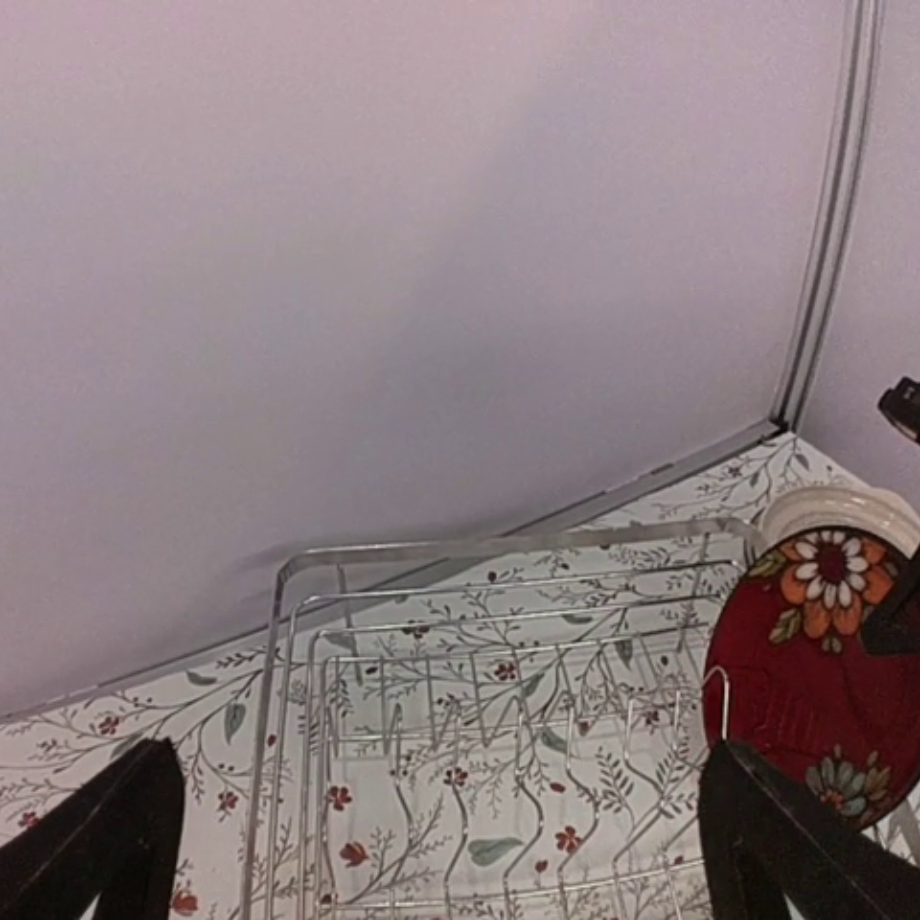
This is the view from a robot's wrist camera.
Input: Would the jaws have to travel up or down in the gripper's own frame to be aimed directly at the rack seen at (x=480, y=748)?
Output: down
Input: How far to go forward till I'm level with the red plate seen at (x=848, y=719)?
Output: 111mm
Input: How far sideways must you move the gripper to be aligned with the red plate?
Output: right by 195mm
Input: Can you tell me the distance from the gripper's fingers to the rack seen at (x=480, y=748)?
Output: 331mm
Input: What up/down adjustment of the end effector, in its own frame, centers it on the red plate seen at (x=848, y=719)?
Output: down by 137mm
